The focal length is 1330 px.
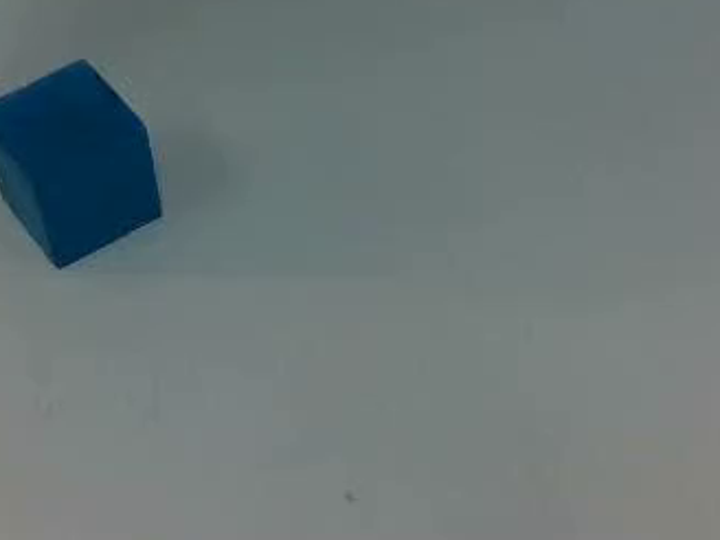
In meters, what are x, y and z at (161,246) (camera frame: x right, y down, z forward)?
(-0.079, -0.009, 0.527)

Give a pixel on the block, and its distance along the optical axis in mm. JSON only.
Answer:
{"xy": [73, 163], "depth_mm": 489}

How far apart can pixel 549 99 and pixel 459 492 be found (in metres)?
0.202

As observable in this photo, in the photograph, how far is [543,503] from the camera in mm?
453

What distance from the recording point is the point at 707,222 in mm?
537

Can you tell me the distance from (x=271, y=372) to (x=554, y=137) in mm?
167

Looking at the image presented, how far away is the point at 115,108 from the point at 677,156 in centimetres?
22.9

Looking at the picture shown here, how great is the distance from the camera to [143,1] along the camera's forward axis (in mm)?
629

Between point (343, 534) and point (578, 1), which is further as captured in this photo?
point (578, 1)

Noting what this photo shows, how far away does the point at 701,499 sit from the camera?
455mm

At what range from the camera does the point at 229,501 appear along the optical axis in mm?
452

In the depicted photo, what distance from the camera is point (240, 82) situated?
1.941 feet

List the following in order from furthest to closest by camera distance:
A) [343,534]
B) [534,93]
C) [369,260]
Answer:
[534,93] → [369,260] → [343,534]

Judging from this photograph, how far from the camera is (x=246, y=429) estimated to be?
1.545ft

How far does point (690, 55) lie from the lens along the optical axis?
0.602 metres

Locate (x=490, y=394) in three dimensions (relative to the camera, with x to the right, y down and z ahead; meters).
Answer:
(0.047, 0.044, 0.482)

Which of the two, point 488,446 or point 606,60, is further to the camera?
point 606,60

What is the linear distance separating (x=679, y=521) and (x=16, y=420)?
230 millimetres
